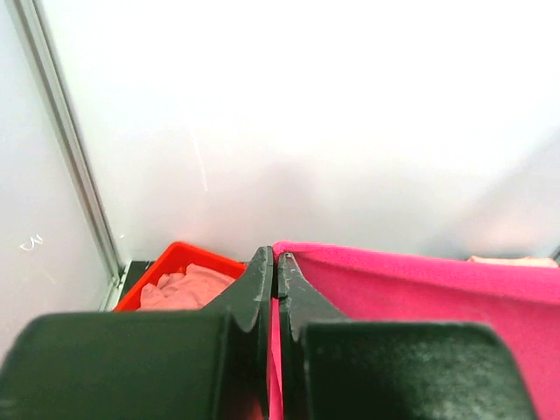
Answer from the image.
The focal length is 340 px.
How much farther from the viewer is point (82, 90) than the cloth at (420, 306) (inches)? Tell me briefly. Around 15.9 inches, I think.
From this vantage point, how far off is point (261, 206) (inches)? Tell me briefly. About 30.0 inches.
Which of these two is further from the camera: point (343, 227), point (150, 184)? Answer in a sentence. Point (343, 227) is deeper.
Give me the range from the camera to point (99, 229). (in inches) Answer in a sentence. The depth is 29.2 inches.
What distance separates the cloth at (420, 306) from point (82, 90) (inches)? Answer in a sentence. It's about 24.4 inches.
